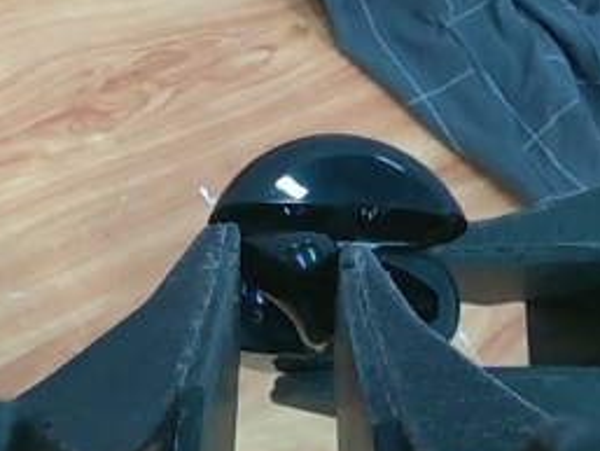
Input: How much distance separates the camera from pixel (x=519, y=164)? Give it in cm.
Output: 52.9 cm
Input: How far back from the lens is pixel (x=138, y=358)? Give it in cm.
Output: 9.5 cm
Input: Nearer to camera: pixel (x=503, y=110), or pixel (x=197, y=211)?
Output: Pixel (x=197, y=211)
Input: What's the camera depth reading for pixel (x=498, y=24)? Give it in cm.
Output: 55.0 cm
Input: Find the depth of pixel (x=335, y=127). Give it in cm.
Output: 50.3 cm
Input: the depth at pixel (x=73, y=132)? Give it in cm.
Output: 42.7 cm
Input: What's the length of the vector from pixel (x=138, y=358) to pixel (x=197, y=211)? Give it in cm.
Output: 34.8 cm
